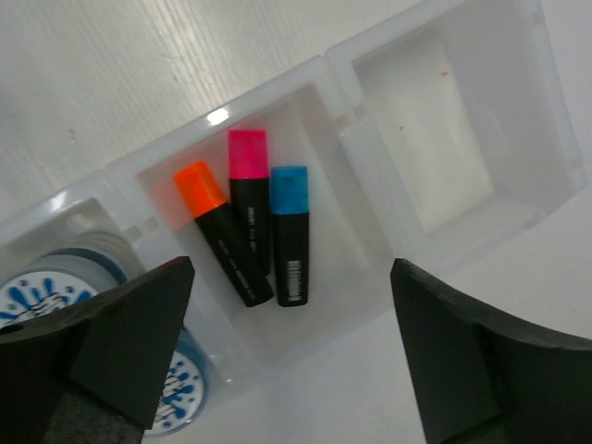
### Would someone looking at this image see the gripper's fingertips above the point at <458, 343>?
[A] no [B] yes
B

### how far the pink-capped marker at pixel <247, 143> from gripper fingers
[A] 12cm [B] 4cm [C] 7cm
A

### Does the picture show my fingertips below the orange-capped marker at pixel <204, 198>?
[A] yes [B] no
A

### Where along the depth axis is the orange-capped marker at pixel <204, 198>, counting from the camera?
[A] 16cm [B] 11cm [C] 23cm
C

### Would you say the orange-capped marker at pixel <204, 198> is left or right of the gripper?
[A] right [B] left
B

